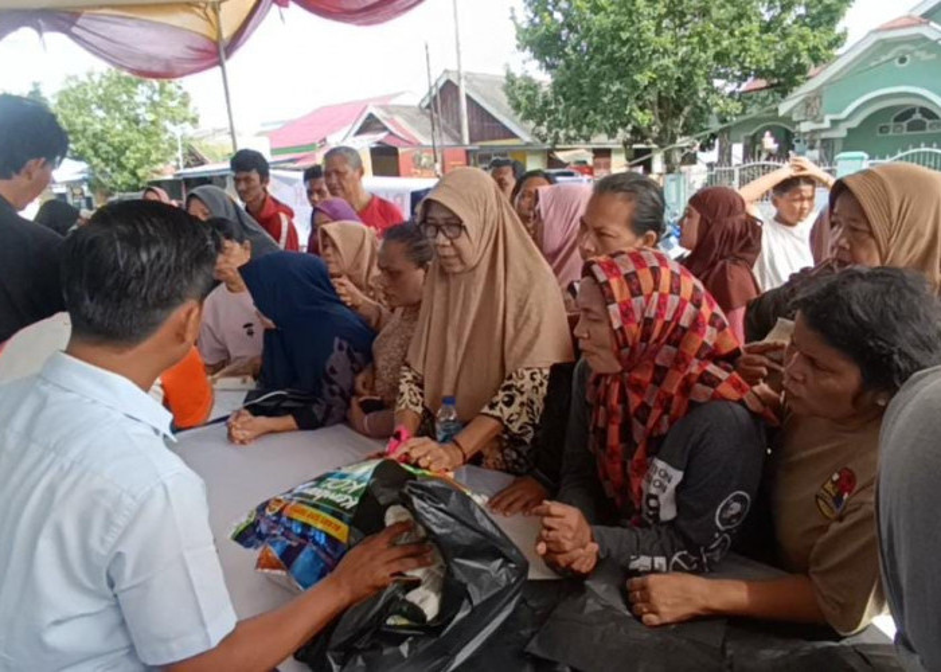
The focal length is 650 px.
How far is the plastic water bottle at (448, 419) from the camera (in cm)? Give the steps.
Endpoints: (448, 396), (448, 442)
Actual size ≈ 13.4 cm
Size in the image = 442 - 396 = 46 px
Depth = focal length × actual size / size in the image = 650 × 13.4 / 46 = 189.3 cm
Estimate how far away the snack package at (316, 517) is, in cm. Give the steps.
Endpoints: (256, 567), (382, 460)
Actual size ≈ 32.7 cm
Size in the image = √((382 - 256)² + (567 - 460)²) = 165 px
Depth = focal length × actual size / size in the image = 650 × 32.7 / 165 = 128.8 cm
